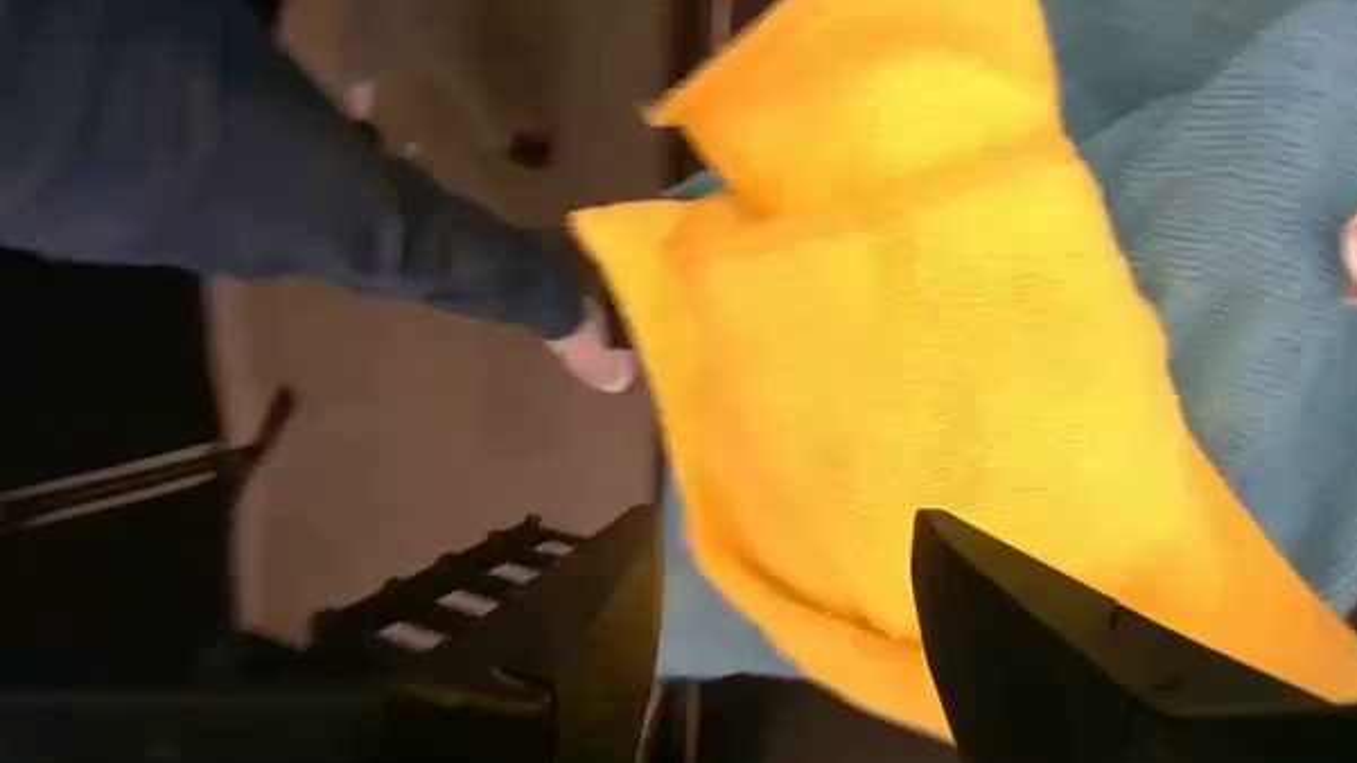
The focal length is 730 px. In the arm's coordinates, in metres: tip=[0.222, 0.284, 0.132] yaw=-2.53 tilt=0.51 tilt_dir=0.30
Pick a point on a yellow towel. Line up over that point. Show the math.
Yellow towel: at (949, 382)
Where the gripper would land: (887, 457)
Gap right in the image ≈ 0.010 m
Gap up in the image ≈ 0.016 m
Image right, in the arm's axes = (cos(yaw), sin(yaw)) = (cos(-2.53), sin(-2.53)) = (-0.819, -0.574)
Image up, in the arm's axes = (-sin(yaw), cos(yaw)) = (0.574, -0.819)
Move = gap right × image right + gap up × image up = 0.010 × (-0.819, -0.574) + 0.016 × (0.574, -0.819) = (0.001, -0.019) m
Target = tip + move = (0.222, 0.284) + (0.001, -0.019) = (0.223, 0.265) m
Length of the move = √(0.001² + (-0.019)²) = 0.019 m
Lined up before moving (within 0.02 m)? 0.019 < 0.02, so yes
